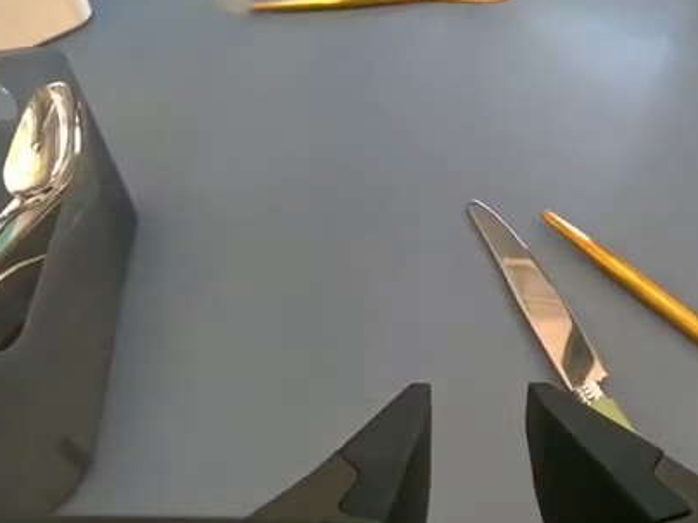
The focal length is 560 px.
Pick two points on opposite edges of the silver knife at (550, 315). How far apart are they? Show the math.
Actual size ≈ 1.9 cm
Endpoints: (530, 327), (566, 306)
Apparent size = √((566 − 530)² + (327 − 306)²) = 42 px
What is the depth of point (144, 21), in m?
0.425
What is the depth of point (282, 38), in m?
0.394
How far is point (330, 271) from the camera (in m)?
0.264
